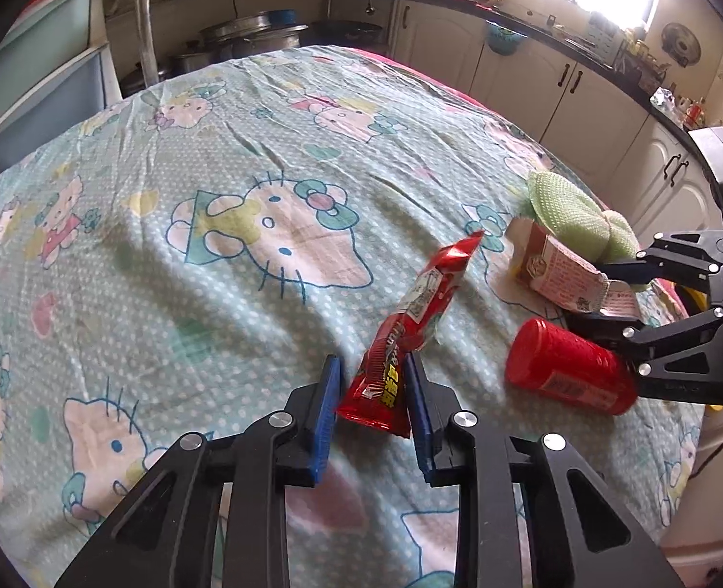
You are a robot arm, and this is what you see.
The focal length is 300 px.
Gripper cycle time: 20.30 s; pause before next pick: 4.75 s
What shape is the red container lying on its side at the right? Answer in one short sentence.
It is shaped like a cylinder.

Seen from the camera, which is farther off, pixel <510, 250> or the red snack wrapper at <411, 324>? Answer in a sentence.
In terms of distance to the camera, between pixel <510, 250> and the red snack wrapper at <411, 324> the larger belongs to pixel <510, 250>.

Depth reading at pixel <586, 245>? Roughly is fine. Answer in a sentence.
In this image, the depth of pixel <586, 245> is roughly 7 in.

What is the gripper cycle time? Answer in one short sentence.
The gripper cycle time is 20.30 s.

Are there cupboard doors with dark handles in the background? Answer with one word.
Yes

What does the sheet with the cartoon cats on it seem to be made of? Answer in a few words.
Thin fabric

